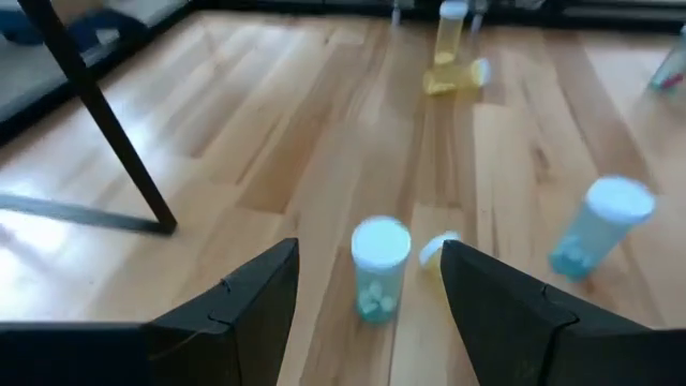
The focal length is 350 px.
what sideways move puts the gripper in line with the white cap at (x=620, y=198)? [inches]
4.8 in to the right
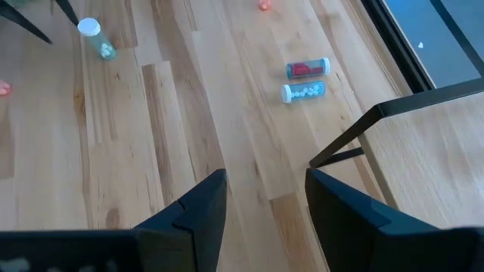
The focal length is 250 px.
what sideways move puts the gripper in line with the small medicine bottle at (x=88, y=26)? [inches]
8.9 in to the left
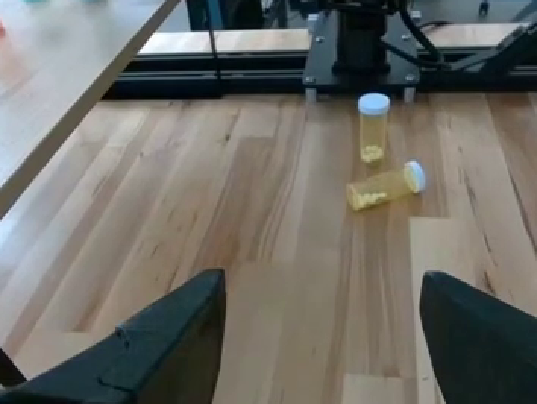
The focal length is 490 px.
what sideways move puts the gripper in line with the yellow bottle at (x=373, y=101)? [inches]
2.4 in to the right
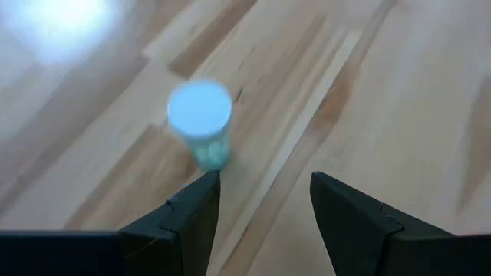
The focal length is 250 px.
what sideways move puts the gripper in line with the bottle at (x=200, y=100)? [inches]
1.2 in to the left
